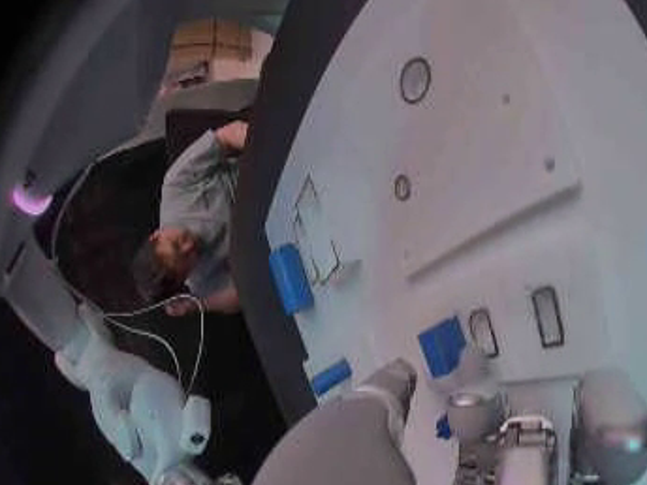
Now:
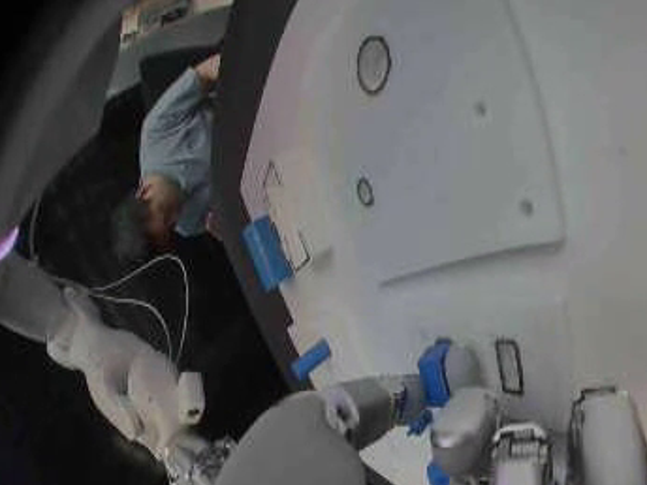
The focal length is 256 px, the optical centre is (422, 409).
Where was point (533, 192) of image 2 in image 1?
[553, 151]
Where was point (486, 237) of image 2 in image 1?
[516, 197]
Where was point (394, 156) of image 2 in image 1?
[431, 150]
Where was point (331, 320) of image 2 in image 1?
[352, 338]
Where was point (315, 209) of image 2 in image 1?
[347, 218]
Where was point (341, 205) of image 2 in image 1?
[375, 207]
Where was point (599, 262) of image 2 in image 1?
[610, 200]
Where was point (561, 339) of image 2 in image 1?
[590, 273]
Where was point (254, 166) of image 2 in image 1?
[284, 196]
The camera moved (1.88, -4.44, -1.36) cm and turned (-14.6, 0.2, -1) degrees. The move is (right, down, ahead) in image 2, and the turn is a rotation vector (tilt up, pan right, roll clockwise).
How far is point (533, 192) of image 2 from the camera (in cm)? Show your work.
Match in image 1: (553, 151)
Lens distortion: too large to triangulate
Estimated depth ~ 6.7 cm
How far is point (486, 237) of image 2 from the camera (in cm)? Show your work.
Match in image 1: (516, 197)
Lens distortion: too large to triangulate
Estimated depth ~ 8.6 cm
